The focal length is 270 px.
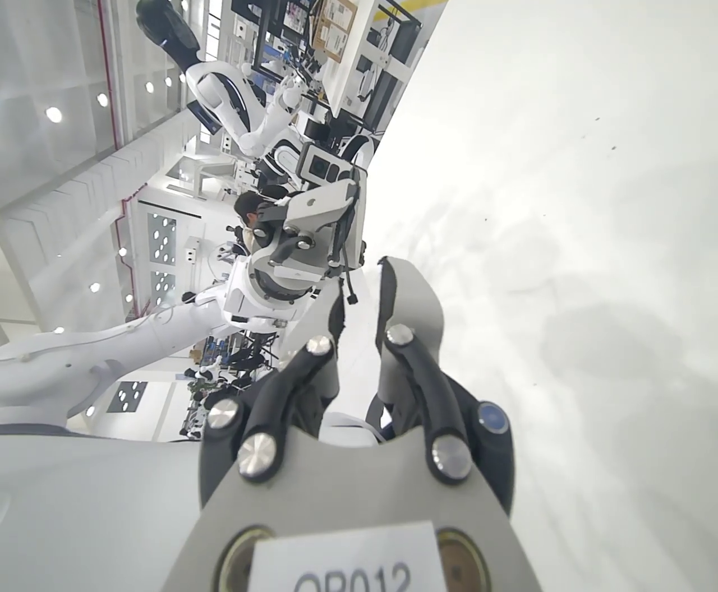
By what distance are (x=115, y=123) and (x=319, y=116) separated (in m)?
4.026

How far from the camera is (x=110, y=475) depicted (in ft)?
0.951

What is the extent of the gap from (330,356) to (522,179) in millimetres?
224

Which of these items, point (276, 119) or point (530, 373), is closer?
point (530, 373)

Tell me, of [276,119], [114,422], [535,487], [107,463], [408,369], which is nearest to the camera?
[408,369]

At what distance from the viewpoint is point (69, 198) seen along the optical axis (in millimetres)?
3396

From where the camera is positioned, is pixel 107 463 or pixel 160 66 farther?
pixel 160 66

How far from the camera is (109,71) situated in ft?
12.640

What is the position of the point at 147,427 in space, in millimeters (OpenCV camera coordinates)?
(-3992, 2676, 4594)

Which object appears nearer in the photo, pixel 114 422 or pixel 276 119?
pixel 276 119

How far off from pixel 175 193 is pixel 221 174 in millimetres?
967

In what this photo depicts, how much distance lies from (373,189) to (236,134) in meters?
1.200

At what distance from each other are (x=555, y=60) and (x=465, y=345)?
24.8cm

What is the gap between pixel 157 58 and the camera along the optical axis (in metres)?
4.486

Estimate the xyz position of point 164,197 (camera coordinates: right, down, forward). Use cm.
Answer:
(-399.4, -172.8, 500.0)

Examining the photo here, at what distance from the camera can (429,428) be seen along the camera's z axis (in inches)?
2.43

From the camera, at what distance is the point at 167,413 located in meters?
4.704

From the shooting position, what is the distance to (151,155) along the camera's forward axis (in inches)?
183.02

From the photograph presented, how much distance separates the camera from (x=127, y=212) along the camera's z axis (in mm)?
4593

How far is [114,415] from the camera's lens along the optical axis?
4.490 m

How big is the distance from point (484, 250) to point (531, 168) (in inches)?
2.90

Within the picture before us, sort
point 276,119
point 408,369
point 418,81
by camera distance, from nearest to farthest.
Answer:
point 408,369 < point 418,81 < point 276,119

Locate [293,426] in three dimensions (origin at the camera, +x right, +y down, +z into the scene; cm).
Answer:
(-1.9, 3.9, 6.7)
